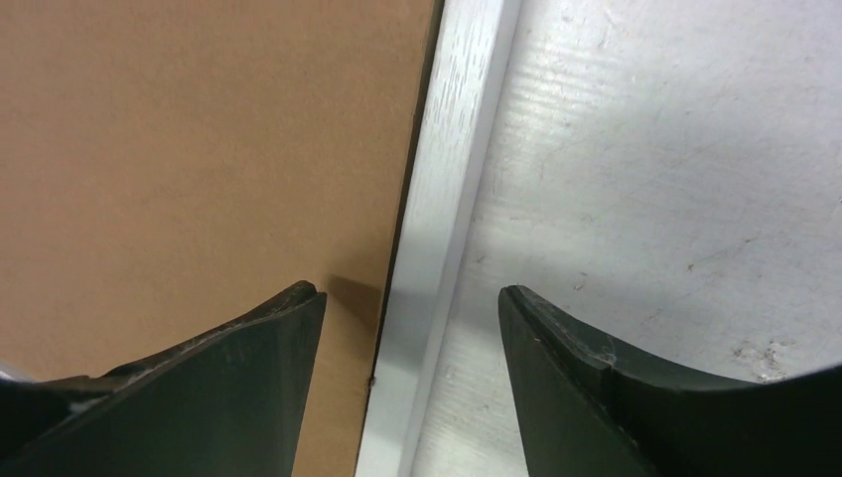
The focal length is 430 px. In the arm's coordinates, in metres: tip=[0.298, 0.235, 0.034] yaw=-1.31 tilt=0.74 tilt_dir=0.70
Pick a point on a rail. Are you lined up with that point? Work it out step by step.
Rail: pixel (447, 199)
Going straight down, the gripper lands at: (420, 281)
Offset right in the image ≈ 0.009 m
Offset up in the image ≈ 0.031 m
Image right, in the arm's axes = (cos(yaw), sin(yaw)) = (cos(-1.31), sin(-1.31)) = (0.258, -0.966)
Image up, in the arm's axes = (-sin(yaw), cos(yaw)) = (0.966, 0.258)
Move = offset right × image right + offset up × image up = 0.009 × (0.258, -0.966) + 0.031 × (0.966, 0.258) = (0.032, -0.001) m
Goal = tip + move = (0.298, 0.235) + (0.032, -0.001) = (0.330, 0.234) m
Length of the move = √(0.032² + (-0.001)²) = 0.032 m
Lined up (within 0.02 m)? 0.032 ≥ 0.02, so no
